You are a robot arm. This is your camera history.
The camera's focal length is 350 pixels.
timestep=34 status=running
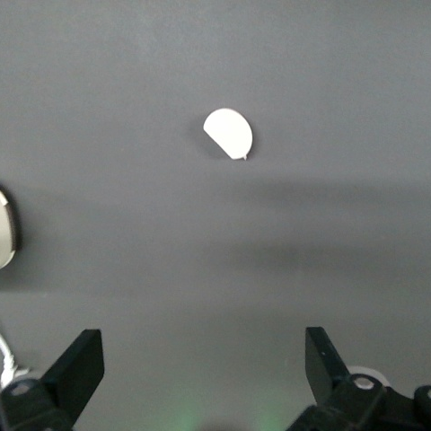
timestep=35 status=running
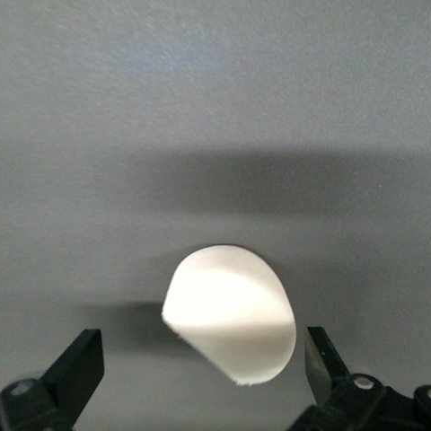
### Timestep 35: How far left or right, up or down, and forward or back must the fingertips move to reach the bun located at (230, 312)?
0.5 in right, 0.9 in up and 0.4 in back.

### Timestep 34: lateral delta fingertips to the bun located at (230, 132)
0.5 in right.

